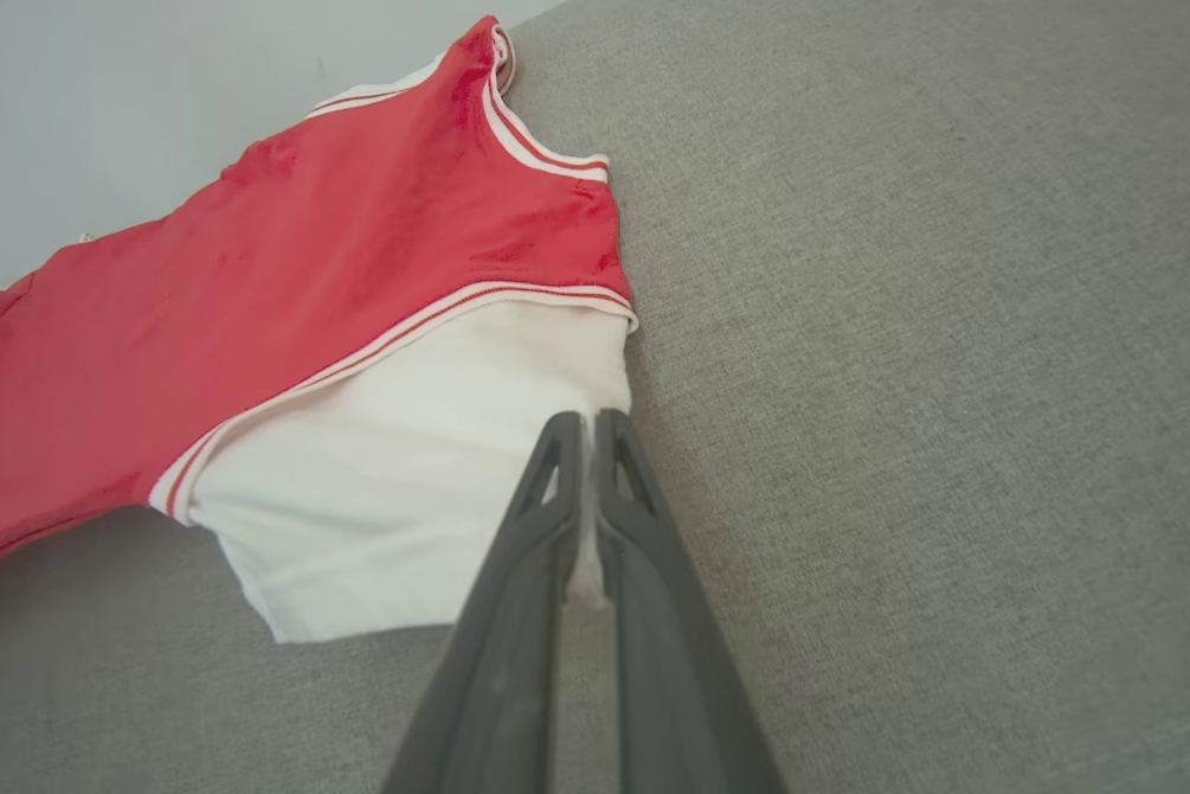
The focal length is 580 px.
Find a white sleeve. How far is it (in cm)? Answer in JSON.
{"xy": [406, 511], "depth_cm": 15.3}
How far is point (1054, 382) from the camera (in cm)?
15.2
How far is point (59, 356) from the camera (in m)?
0.320
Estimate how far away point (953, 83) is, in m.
0.212
